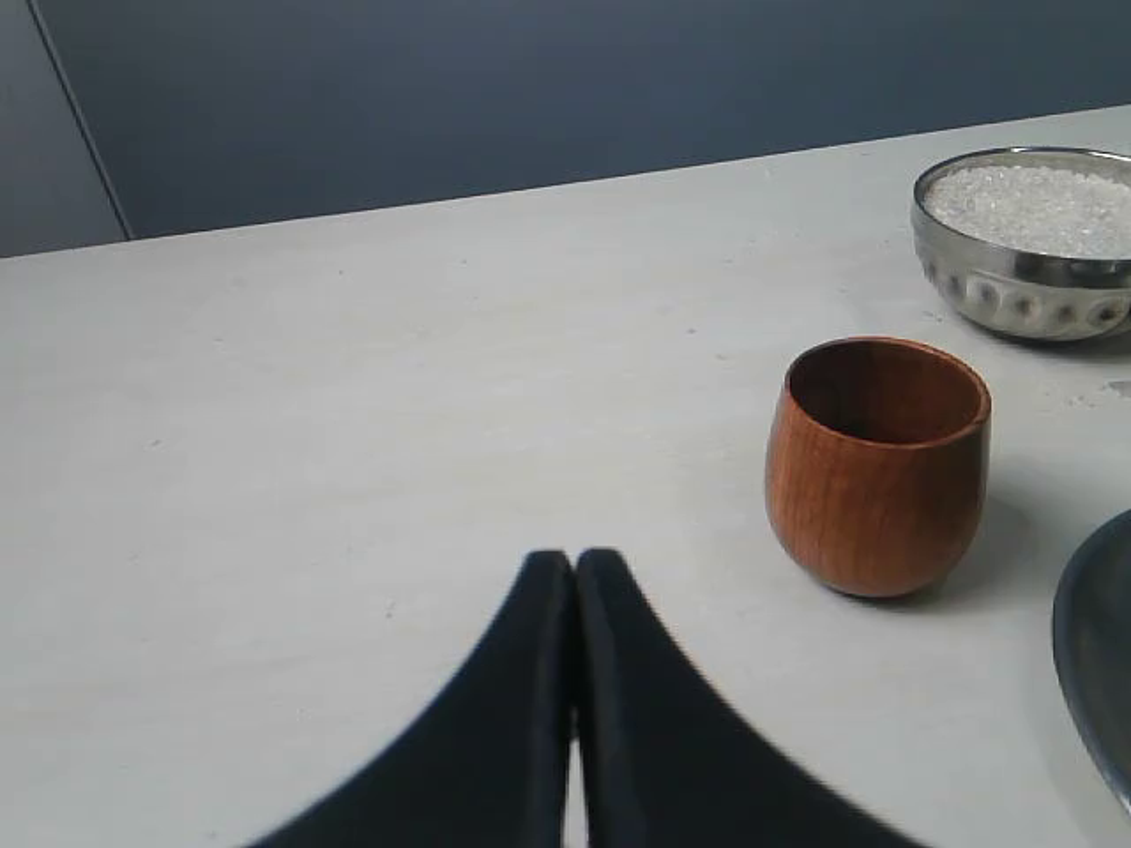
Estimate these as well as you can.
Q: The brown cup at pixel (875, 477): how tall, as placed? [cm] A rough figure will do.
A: 8 cm
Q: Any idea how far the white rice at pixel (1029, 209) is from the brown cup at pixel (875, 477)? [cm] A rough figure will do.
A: 27 cm
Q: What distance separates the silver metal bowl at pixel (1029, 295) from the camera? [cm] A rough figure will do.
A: 41 cm
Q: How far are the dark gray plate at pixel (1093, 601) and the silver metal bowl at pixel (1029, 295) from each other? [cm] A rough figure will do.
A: 16 cm
